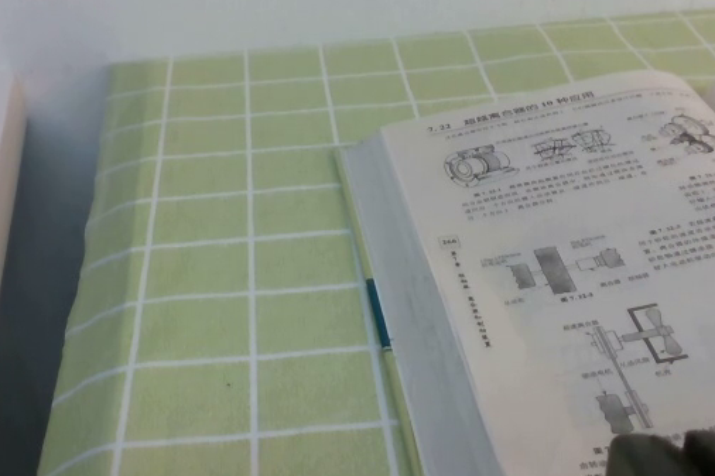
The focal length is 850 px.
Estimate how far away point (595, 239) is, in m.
0.36
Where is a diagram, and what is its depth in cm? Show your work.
Location: (472, 167)
Edge pixels: (447, 175), (506, 156)
Size in the image = √((506 − 447)² + (175 − 156)²) = 62 px
Real size ≈ 3.1 cm
Distance from the camera = focal length × real size / size in the image = 850 × 3.1 / 62 = 42.5 cm
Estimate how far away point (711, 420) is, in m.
0.28
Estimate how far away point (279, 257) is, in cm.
40.6
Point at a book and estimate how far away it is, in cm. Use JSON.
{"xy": [575, 247], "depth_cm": 36.2}
